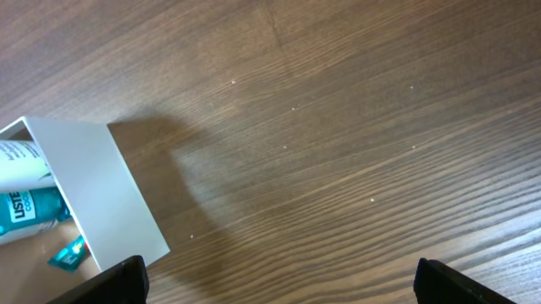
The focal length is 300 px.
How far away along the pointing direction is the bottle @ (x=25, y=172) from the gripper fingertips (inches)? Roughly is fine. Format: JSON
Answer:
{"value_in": 7}
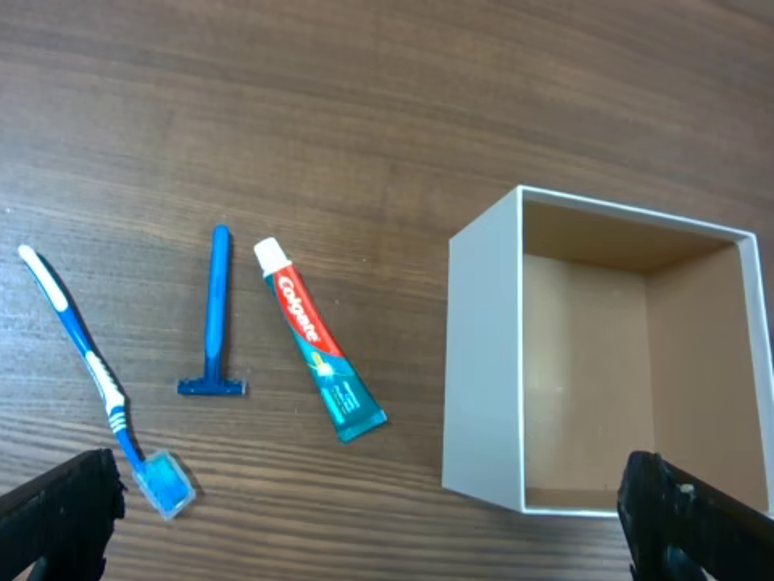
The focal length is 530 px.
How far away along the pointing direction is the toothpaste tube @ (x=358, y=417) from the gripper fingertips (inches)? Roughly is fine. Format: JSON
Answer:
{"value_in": 8}
